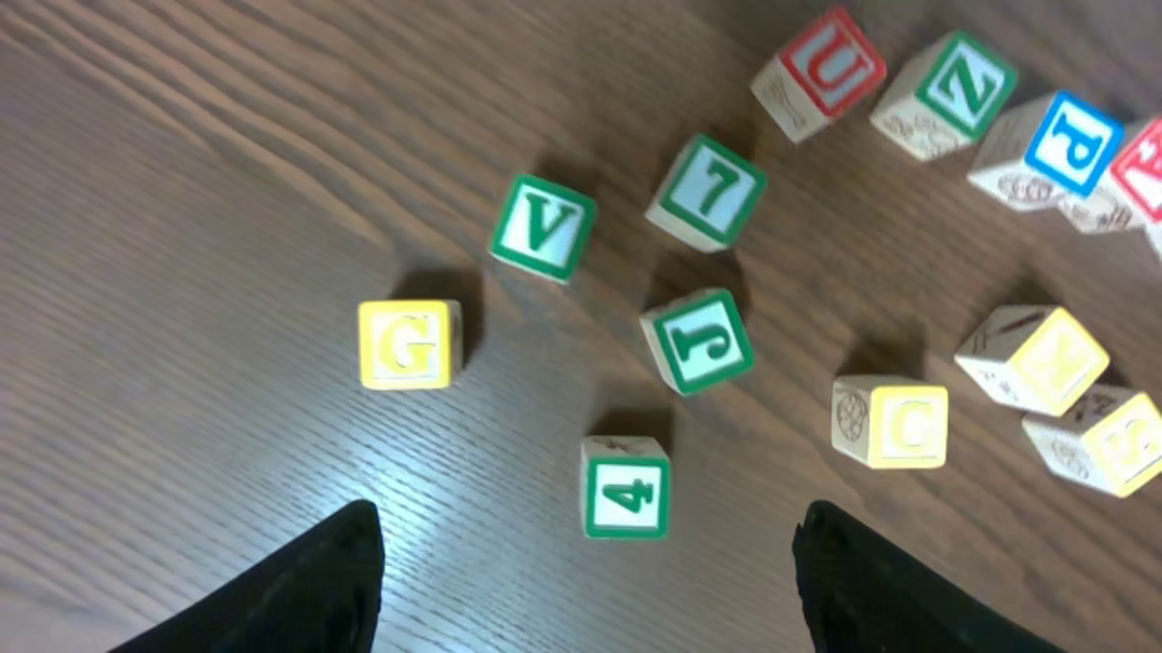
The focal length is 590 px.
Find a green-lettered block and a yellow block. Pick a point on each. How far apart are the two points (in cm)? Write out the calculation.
Green-lettered block: pixel (696, 334), depth: about 20.9 cm
Yellow block: pixel (405, 327), depth: about 20.2 cm
Offset in the image plane: about 10.1 cm
Depth offset = 20.9 - 20.2 = 0.7 cm
Total distance = sqrt(offset in the image plane^2 + depth offset^2) = sqrt(10.1^2 + 0.7^2) = 10.1 cm
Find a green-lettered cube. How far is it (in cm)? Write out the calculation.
Pixel: (551, 214)
Edge pixels: (528, 270), (559, 185)
Apparent size = sqrt((559 - 528)^2 + (270 - 185)^2) = 90 px
True size: about 3.1 cm
Depth = focal length * true size / apparent size = 590 * 3.1 / 90 = 20.3 cm
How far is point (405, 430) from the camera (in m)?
0.235
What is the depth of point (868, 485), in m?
0.247
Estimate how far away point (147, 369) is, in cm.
22.8
